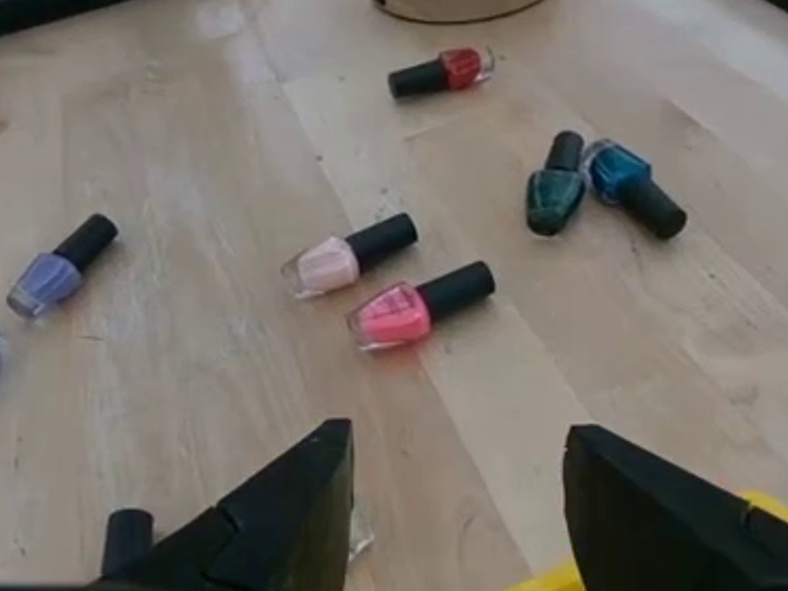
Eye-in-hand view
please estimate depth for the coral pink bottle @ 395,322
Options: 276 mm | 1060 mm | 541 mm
276 mm

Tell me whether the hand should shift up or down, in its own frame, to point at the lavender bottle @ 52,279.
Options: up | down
down

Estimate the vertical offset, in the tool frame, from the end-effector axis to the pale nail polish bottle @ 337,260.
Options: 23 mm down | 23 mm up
23 mm down

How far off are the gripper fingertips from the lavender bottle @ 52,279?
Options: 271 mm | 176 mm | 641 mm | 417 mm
271 mm

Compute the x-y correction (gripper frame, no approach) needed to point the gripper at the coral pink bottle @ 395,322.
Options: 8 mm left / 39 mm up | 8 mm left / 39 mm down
8 mm left / 39 mm down

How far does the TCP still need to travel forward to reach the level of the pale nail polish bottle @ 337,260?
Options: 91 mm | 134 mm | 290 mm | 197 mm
197 mm

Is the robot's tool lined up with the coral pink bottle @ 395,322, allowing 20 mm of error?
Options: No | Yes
No

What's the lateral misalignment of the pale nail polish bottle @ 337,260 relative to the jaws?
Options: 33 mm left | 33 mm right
33 mm left

